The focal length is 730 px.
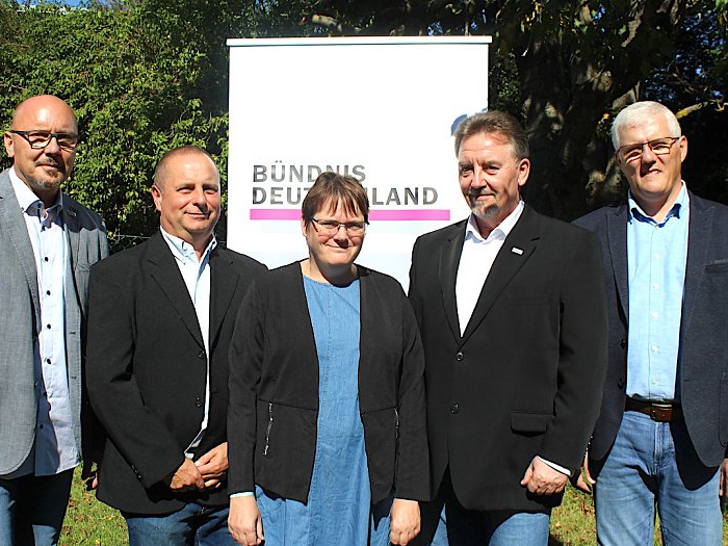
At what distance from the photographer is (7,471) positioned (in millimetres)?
2203

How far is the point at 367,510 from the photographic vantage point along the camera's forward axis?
220 cm

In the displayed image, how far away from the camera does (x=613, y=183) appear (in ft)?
25.7

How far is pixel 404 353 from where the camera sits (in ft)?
7.47

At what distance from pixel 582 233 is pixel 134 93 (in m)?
9.23

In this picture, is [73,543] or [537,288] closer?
[537,288]

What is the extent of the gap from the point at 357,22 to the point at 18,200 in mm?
9384

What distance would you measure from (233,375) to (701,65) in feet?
40.6

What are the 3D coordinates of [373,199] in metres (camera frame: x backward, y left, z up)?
(-3.76, -0.05, 0.38)

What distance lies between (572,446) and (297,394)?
0.84 metres

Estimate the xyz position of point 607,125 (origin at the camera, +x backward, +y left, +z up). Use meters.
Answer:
(-8.67, -2.86, 1.74)

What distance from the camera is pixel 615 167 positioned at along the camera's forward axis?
7.81 meters

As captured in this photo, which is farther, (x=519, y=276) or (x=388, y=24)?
(x=388, y=24)

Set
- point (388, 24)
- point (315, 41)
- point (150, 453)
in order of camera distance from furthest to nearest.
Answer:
point (388, 24)
point (315, 41)
point (150, 453)

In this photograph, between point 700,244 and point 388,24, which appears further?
point 388,24

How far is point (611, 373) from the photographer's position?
2486mm

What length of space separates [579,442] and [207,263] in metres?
1.32

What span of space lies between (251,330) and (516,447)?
2.97 ft

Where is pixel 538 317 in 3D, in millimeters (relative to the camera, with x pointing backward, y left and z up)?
(-2270, -537, -138)

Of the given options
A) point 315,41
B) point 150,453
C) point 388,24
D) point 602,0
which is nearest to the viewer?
point 150,453

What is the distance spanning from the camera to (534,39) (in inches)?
204

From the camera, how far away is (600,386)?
227 cm

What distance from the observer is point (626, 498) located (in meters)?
2.52
